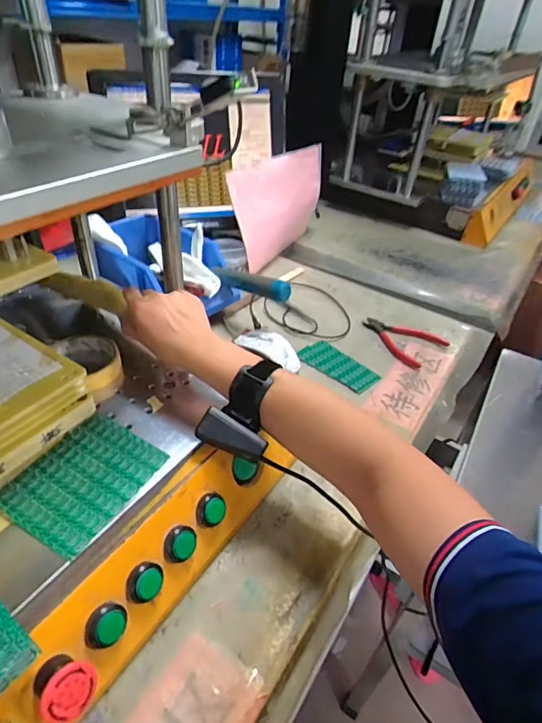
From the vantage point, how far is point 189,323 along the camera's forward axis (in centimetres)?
47.2

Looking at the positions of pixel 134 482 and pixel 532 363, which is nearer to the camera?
pixel 134 482

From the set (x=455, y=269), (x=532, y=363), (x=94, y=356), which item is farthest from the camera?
(x=455, y=269)

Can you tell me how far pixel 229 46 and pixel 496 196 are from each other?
65.67 inches

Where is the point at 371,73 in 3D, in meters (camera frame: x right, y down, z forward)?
(0.219, -0.628, 0.966)

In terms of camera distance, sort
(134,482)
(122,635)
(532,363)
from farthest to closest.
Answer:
(532,363) > (134,482) > (122,635)

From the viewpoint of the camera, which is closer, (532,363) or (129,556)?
(129,556)

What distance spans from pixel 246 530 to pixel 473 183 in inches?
37.44

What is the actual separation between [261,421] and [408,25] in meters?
1.460

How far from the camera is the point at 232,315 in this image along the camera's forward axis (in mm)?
805

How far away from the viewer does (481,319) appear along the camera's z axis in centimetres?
91.9

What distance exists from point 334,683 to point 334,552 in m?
0.751

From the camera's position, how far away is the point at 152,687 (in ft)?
1.199

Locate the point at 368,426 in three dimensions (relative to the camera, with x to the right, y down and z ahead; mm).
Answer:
(82, 54, 373)

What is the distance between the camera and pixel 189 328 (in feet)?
1.530

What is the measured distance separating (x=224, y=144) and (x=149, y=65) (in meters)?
0.449

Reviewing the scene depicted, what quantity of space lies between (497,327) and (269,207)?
1.702 feet

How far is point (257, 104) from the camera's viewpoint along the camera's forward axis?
848 mm

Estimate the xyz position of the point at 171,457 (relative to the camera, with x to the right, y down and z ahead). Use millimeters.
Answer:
(-100, 96, 443)

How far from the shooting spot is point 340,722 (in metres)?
0.884

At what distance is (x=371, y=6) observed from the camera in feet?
3.028

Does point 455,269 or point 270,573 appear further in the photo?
point 455,269

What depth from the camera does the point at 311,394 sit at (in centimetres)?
39.9
